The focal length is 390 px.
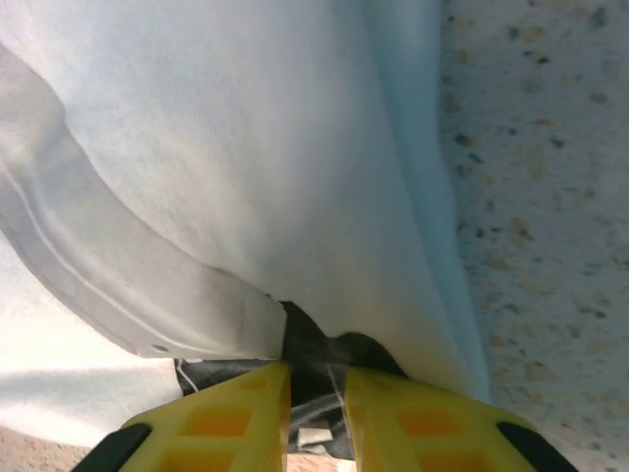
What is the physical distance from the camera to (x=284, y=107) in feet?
0.23

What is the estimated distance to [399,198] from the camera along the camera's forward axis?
2.82 inches

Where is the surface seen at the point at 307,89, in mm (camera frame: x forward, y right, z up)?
(69, -2, 27)

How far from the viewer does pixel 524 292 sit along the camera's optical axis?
0.07 metres

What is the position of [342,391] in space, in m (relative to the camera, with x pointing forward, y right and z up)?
(0.088, 0.006, -0.035)

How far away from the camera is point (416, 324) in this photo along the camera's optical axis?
7.7 cm

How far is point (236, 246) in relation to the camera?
86 millimetres

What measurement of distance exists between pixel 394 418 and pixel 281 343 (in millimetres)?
32

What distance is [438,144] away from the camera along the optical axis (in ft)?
0.23

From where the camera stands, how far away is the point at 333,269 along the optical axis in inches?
3.20

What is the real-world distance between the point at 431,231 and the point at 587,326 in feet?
0.11

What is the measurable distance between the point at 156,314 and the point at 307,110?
5.8 centimetres

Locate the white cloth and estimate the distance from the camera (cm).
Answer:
[246,147], 7.6 cm

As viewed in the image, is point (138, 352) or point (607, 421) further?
point (138, 352)

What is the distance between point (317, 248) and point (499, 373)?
46mm

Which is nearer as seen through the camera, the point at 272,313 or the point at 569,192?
the point at 569,192

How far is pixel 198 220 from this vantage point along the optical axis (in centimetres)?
8.6
